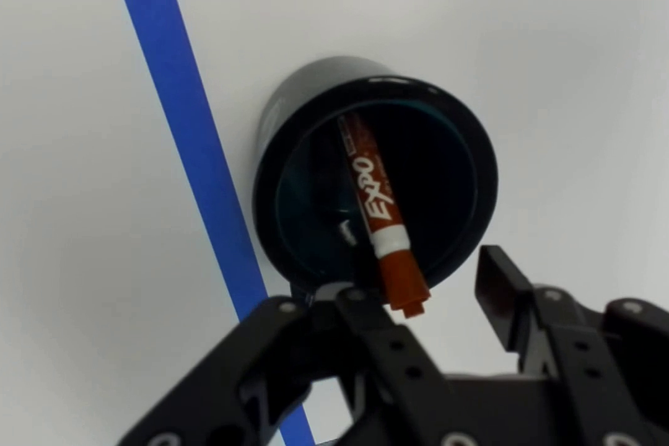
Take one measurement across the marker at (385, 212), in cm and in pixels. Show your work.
Actual size ≈ 1.6 cm
Edge pixels: (364, 221), (398, 208)
Size in the image = √((398 − 364)² + (221 − 208)²) = 36 px
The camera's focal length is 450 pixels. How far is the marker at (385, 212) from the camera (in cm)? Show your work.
Depth = focal length × actual size / size in the image = 450 × 1.6 / 36 = 20.0 cm
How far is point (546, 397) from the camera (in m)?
0.090
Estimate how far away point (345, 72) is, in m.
0.192
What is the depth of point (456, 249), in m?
0.207
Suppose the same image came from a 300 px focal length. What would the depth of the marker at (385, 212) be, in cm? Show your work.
Depth = focal length × actual size / size in the image = 300 × 1.6 / 36 = 13.3 cm
